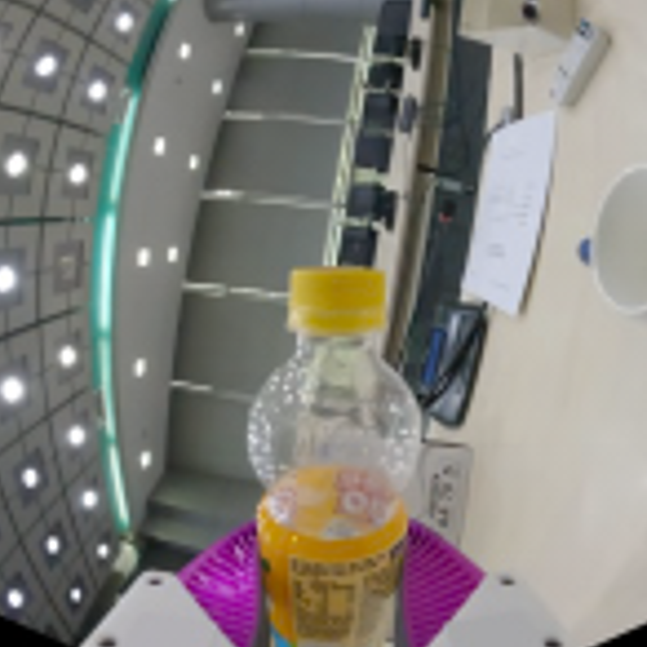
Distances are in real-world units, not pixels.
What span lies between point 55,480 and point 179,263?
3222mm

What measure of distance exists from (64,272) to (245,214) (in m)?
3.113

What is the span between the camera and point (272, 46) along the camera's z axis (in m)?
5.194

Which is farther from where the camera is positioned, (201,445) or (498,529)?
(201,445)

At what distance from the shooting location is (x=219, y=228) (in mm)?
5263

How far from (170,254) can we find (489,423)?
4.705 meters

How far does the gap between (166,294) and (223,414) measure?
6.144 feet

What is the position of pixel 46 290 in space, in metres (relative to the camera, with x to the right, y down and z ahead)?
(-2.013, -0.312, 2.280)

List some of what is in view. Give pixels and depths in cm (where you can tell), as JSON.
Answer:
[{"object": "thin green glowing strip", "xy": [108, 250], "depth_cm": 314.7}, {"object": "broad pale table", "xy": [547, 432], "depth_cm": 34.6}, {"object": "bottle", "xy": [334, 476]}, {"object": "yellow-orange label", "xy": [330, 573]}, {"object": "yellow cap", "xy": [339, 303]}]

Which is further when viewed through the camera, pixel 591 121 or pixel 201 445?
pixel 201 445

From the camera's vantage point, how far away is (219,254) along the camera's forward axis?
207.40 inches

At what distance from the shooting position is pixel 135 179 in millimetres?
3272

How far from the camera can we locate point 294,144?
525.1 cm

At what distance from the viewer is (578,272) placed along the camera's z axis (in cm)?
33.4

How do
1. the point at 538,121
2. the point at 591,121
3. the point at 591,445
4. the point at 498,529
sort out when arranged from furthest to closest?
1. the point at 538,121
2. the point at 498,529
3. the point at 591,121
4. the point at 591,445

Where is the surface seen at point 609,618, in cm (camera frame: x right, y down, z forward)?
(21.8, 21.3, 15.8)

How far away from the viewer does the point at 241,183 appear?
525.6 cm

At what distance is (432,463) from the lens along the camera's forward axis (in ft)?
1.710
